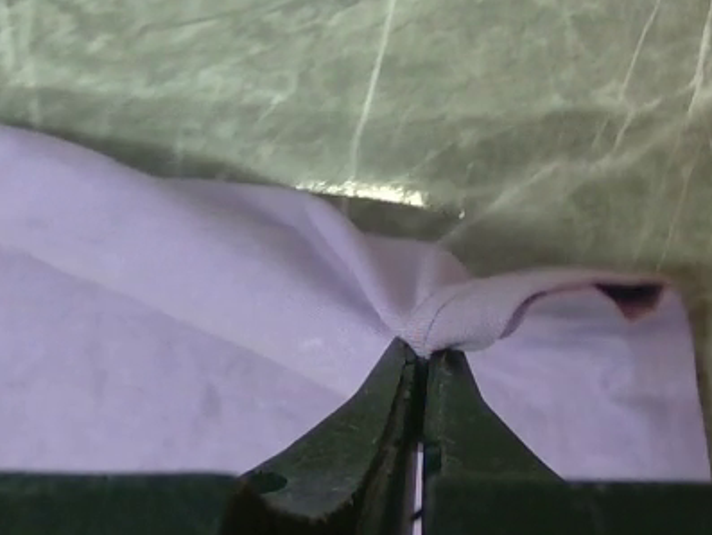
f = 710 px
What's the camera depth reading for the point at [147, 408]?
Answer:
12.6 inches
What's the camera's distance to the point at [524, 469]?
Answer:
3.1 inches
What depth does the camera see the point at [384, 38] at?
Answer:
10.7 inches
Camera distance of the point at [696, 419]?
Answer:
9.6 inches
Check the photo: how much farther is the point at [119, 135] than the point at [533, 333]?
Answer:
1.9 inches
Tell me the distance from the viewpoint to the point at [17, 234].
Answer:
12.9 inches
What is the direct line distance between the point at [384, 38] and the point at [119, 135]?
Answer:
4.7 inches
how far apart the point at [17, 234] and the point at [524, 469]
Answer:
11.9 inches
